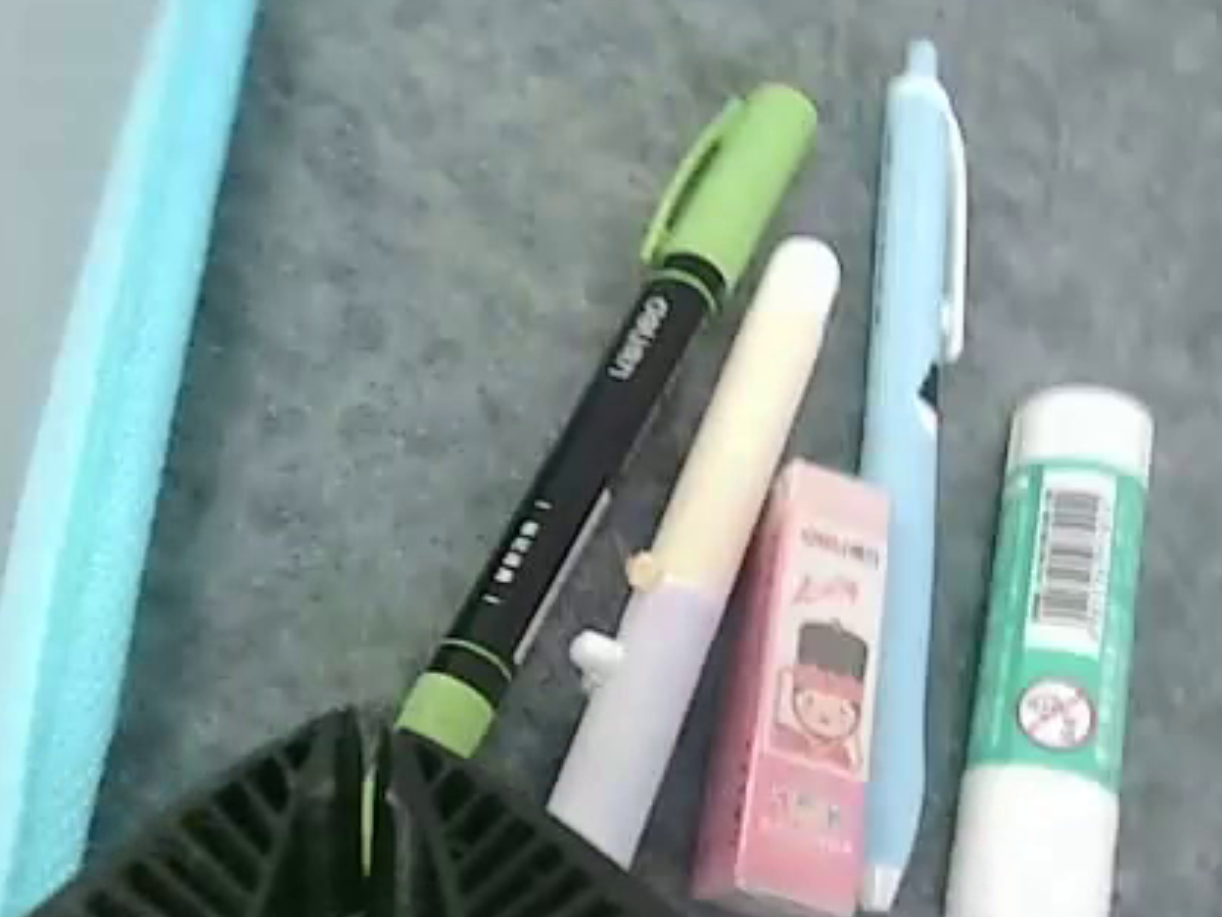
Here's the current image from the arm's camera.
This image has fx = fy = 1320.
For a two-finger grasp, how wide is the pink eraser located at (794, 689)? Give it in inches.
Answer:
0.7 inches.
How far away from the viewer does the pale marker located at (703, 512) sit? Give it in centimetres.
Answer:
18.2 centimetres.
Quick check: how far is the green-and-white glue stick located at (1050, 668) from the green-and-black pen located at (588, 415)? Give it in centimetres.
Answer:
7.3 centimetres.
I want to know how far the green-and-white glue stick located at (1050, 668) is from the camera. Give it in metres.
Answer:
0.184 metres.
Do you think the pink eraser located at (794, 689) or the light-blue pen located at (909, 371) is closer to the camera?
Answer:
The pink eraser.
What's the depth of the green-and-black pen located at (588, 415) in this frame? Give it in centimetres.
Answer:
18.1 centimetres.
